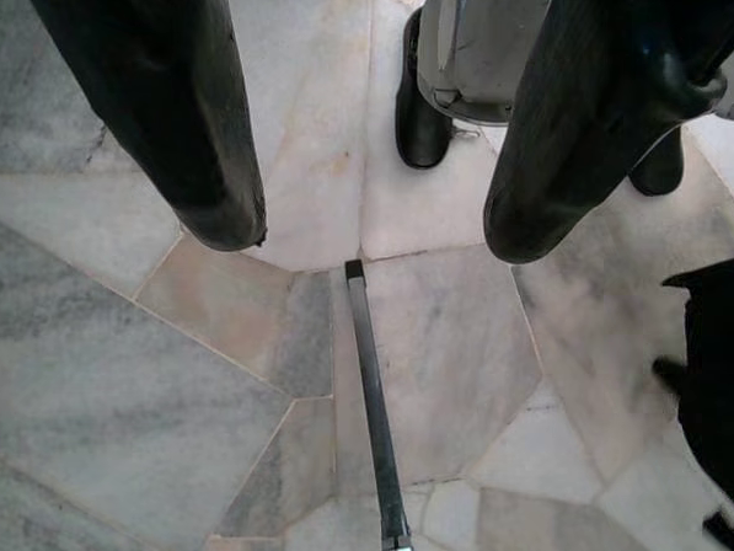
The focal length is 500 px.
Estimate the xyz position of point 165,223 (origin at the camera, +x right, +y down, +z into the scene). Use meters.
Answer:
(-0.259, -0.067, 0.642)

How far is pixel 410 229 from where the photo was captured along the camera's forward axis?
64.7 cm

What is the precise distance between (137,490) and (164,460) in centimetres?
5.7

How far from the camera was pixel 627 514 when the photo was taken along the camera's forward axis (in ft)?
2.288

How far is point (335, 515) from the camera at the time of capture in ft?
2.268

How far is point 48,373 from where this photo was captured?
2.170 feet

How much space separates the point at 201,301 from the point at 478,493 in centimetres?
45.8

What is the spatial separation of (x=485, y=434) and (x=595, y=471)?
16.5 centimetres

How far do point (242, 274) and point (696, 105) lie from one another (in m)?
0.624

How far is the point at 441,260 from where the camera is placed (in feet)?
2.145

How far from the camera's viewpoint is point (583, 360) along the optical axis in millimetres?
672

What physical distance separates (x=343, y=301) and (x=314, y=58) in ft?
1.007

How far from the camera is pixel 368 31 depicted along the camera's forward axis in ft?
2.006

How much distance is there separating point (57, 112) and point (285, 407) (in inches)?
18.66

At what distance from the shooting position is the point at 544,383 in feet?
2.215

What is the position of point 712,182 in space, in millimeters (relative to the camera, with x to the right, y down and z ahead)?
(446, -120, 642)

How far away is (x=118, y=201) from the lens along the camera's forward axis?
2.089 feet

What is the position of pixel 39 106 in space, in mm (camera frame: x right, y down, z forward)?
(-407, -210, 620)
